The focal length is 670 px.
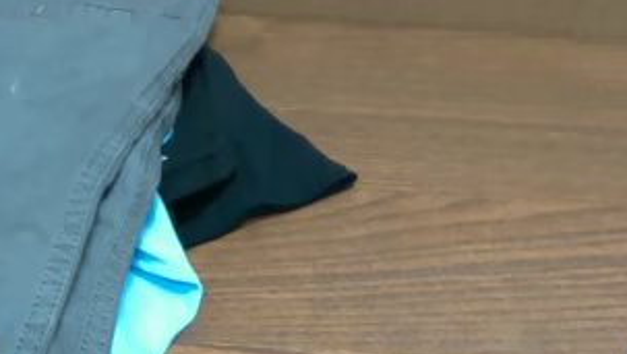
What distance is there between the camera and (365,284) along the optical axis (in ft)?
1.130

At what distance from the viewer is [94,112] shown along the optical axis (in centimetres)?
35.4

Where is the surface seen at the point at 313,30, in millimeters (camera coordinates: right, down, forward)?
(0, -132, 595)

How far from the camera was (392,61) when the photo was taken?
21.74 inches

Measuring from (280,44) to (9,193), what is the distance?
0.301m

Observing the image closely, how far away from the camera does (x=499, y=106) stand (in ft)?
1.637

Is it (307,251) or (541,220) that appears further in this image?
(541,220)

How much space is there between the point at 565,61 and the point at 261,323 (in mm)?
385

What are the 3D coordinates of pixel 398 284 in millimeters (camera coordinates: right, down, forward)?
(43, 53, 346)

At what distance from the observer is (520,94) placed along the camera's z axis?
0.516 metres

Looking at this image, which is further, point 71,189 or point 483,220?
point 483,220

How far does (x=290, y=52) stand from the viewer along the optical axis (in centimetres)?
55.3

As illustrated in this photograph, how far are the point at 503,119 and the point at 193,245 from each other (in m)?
0.250

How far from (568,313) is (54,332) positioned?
235 mm

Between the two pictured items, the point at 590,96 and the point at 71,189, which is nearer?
the point at 71,189

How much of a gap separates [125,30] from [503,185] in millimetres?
273

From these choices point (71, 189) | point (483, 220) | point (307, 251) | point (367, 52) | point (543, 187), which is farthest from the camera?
point (367, 52)

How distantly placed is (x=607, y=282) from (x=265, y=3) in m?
0.383

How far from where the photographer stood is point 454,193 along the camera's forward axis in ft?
1.337

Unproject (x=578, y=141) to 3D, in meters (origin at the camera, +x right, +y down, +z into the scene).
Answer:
(0.183, -0.025, 0.464)

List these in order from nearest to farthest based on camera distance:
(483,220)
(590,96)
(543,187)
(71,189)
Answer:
(71,189) → (483,220) → (543,187) → (590,96)

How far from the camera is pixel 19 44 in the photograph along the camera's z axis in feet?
1.414

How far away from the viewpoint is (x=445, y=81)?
0.526 m
